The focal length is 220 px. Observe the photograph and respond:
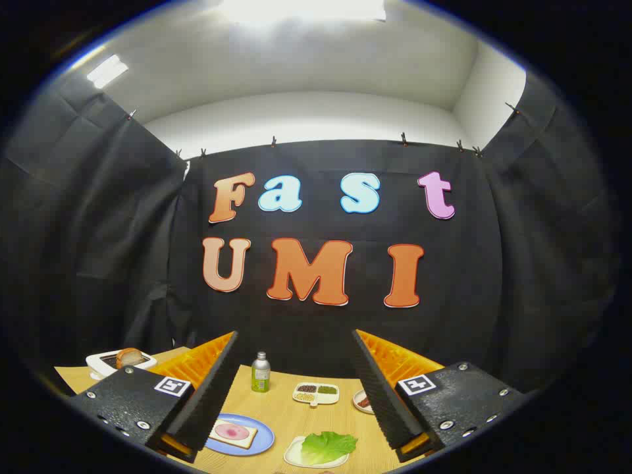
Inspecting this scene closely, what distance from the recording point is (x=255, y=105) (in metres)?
1.789

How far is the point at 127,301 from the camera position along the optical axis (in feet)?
2.714

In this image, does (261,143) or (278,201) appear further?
(261,143)

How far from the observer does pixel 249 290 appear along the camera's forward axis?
1003 millimetres

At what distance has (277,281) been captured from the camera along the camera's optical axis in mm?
981

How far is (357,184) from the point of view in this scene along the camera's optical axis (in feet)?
3.636

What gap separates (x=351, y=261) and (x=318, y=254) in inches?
6.10

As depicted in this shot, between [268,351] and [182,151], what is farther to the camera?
[182,151]

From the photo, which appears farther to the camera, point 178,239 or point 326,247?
point 178,239

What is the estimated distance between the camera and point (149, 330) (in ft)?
2.931

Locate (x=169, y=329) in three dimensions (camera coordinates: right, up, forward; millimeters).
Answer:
(-906, -660, 1002)

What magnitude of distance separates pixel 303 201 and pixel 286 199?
0.318 ft

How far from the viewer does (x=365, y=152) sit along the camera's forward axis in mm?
1199

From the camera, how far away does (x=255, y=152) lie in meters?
1.374

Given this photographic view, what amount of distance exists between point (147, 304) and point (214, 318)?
0.461 metres

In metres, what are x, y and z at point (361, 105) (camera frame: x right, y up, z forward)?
(0.445, 1.401, 1.616)

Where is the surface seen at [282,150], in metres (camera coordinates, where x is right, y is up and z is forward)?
(-0.216, 0.667, 1.329)

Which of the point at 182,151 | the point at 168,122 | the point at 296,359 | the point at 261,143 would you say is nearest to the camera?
the point at 296,359

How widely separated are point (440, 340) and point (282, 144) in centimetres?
161.8

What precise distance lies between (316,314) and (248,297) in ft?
1.158

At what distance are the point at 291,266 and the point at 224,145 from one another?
1.402 m

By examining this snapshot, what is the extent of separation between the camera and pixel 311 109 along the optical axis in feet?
5.365

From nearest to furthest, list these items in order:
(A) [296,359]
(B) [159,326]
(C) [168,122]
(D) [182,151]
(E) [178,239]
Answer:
(A) [296,359], (B) [159,326], (E) [178,239], (D) [182,151], (C) [168,122]
